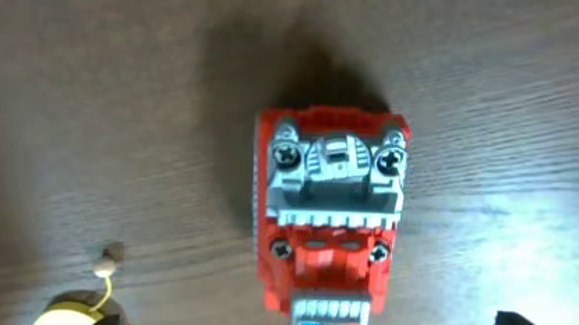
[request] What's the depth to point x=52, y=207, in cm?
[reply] Its depth is about 25.3cm.
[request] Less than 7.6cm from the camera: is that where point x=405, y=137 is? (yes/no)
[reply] no
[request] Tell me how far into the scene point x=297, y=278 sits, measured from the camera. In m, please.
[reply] Close to 0.180m.
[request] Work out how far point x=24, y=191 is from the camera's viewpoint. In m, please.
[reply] I'd estimate 0.250m.
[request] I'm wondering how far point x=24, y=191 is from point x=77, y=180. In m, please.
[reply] That's roughly 0.032m.
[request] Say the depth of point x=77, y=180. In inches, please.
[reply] Looks like 9.7in.
